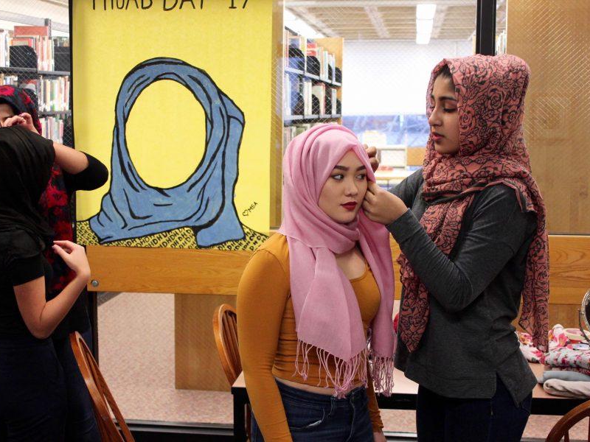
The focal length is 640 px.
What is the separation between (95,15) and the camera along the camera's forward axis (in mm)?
2835

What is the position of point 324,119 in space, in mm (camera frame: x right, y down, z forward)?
(129, -449, 2844)

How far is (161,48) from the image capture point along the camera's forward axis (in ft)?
9.23

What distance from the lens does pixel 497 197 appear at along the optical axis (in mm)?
1405

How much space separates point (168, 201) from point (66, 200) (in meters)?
0.84

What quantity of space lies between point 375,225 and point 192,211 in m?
1.53

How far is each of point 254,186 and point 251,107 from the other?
35 cm

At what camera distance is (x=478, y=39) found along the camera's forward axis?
2.71m

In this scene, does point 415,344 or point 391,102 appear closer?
point 415,344

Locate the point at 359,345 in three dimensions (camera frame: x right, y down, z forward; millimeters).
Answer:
(142, 276, 1419)

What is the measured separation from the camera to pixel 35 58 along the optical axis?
3229mm

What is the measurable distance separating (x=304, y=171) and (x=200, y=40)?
64.5 inches

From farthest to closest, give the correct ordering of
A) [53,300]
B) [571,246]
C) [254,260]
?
[571,246] → [53,300] → [254,260]

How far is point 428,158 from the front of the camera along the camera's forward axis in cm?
161

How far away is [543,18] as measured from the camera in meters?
2.73

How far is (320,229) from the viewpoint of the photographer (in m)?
1.38

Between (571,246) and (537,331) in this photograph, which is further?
(571,246)

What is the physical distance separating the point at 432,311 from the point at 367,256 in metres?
0.20

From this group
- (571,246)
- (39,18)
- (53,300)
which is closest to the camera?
(53,300)

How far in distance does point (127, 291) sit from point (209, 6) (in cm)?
132

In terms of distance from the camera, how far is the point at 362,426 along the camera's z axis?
147 cm

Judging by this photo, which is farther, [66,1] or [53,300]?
[66,1]

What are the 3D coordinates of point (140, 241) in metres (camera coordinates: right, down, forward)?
(-0.70, 0.10, 2.92)
